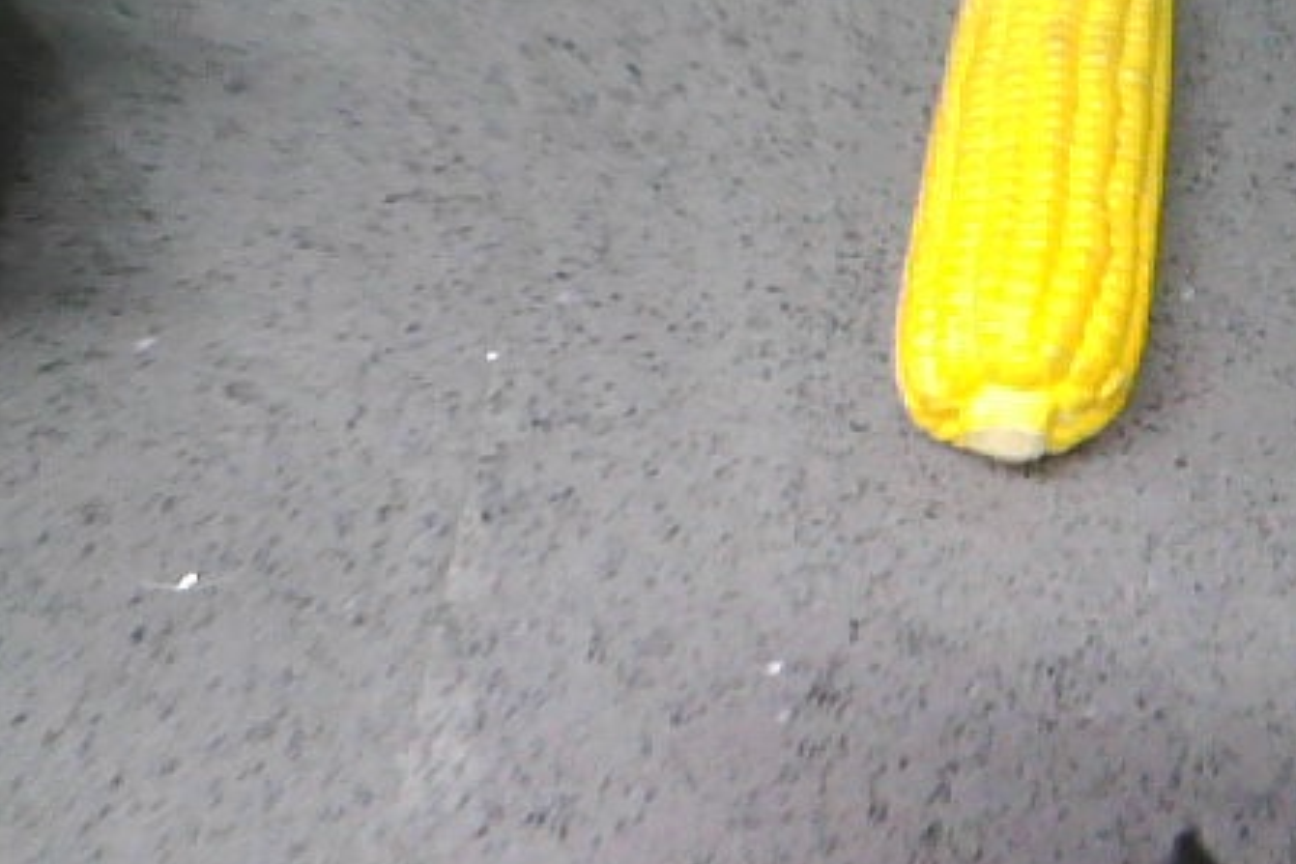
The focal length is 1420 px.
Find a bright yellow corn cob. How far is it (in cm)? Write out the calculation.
Position in the image: (1027, 279)
Edges: (924, 182), (1157, 211)
Span in the image = √((1157 − 924)² + (211 − 182)²) = 235 px
True span ≈ 4.8 cm
Depth = focal length × true span / span in the image = 1420 × 4.8 / 235 = 29.0 cm
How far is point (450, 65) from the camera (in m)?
0.35
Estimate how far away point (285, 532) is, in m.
0.31
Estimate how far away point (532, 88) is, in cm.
34.5
